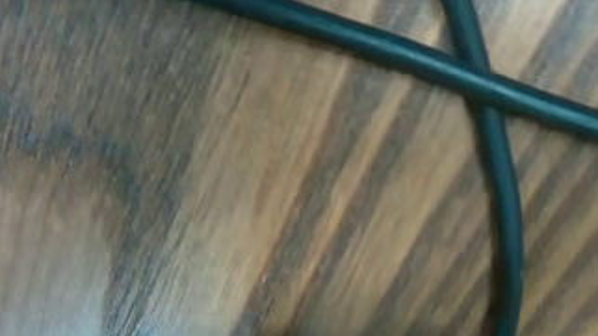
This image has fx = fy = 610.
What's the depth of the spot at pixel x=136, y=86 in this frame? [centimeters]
9.1 cm

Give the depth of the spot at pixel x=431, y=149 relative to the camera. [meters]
0.095 m

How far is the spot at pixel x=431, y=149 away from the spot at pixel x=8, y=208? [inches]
2.6 in

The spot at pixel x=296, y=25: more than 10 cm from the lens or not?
no

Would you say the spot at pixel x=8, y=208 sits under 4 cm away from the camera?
no

